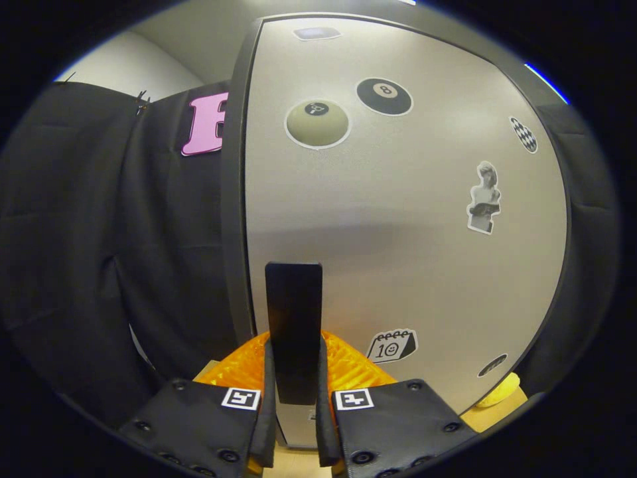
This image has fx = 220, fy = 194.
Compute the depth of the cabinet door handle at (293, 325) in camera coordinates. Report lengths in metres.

It's roughly 0.103m from the lens.

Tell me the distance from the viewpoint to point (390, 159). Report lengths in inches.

Maybe 4.9in.

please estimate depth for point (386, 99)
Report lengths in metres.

Point (386, 99) sits about 0.120m away.

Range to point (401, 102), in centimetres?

It's about 12.0cm away.

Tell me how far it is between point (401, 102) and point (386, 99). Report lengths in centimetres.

roughly 1.2cm

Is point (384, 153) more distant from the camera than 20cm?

no

